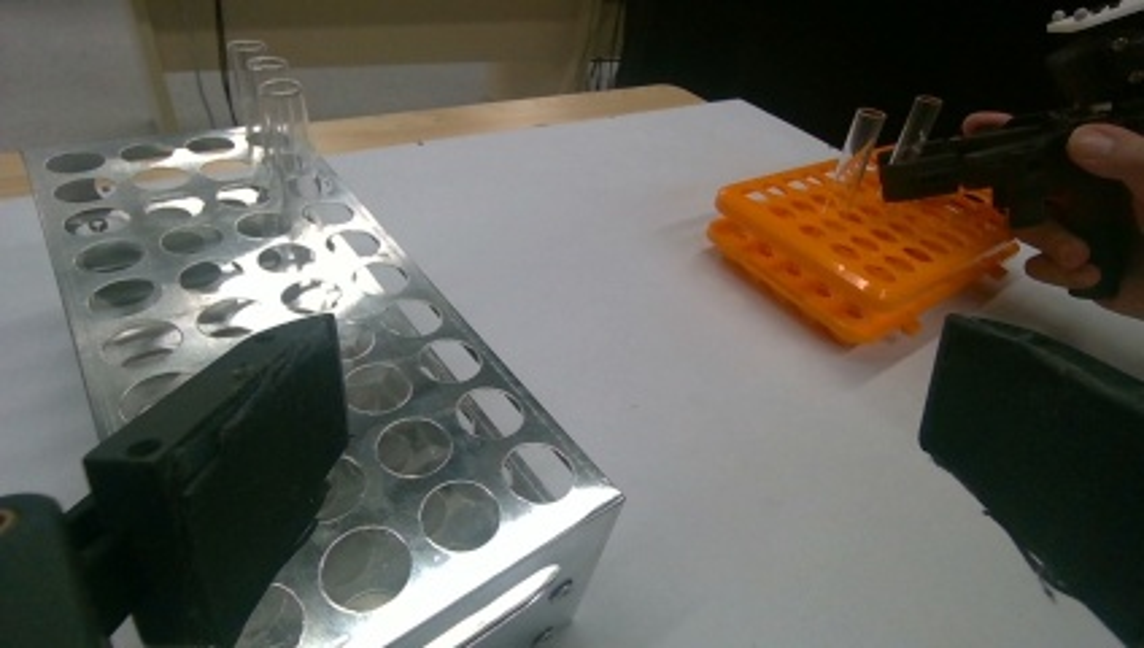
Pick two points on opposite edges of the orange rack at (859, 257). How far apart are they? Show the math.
True span ≈ 17.9 cm
Edge pixels: (712, 225), (976, 280)
Apparent span = √((976 − 712)² + (280 − 225)²) = 270 px
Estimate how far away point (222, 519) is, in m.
0.061
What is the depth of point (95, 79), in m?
1.960
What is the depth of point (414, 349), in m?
0.179
